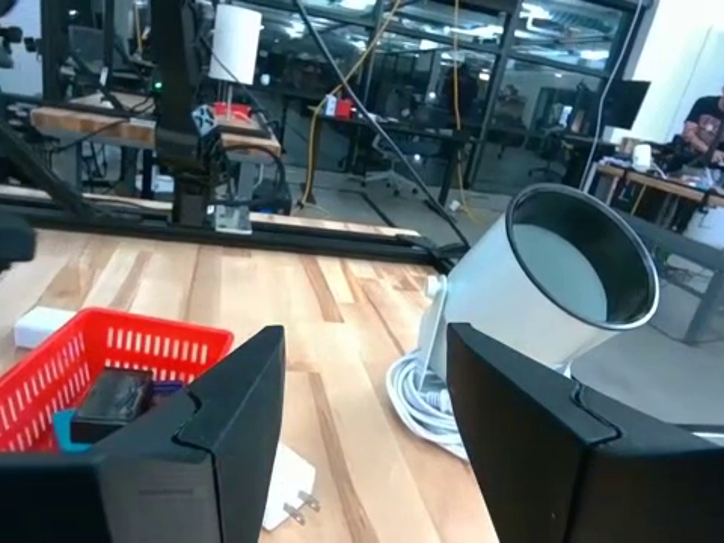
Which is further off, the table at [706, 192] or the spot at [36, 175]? The table at [706, 192]
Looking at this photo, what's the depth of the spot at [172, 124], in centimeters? About 58.1 cm
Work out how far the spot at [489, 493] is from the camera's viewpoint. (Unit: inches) About 3.5 in
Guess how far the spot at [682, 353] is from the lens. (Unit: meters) About 2.924 m
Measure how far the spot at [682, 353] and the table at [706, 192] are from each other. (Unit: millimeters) About 965 mm
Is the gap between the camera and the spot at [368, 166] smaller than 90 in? No
